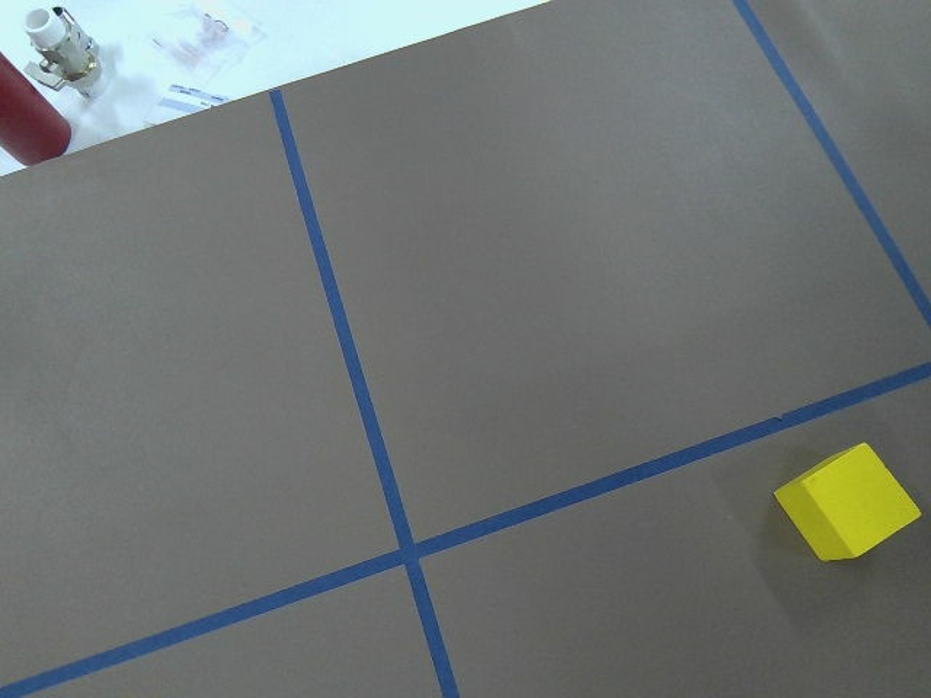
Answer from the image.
Edge to edge, the yellow block @ (850, 500) spans 65 mm.
The straight-line distance between the red bottle @ (25, 117) and the yellow block @ (850, 500) is 719 mm.
Ranking the yellow block @ (850, 500) and the red bottle @ (25, 117) by depth, the farther comes out as the red bottle.
